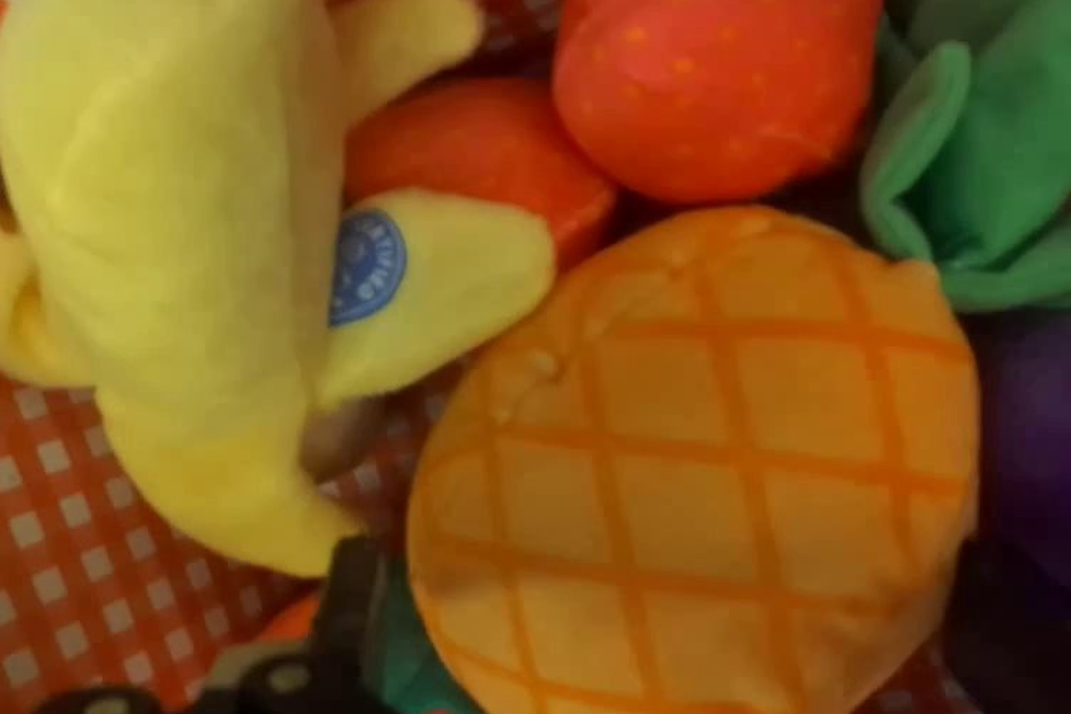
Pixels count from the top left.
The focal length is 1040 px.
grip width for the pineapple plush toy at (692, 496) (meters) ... 0.09
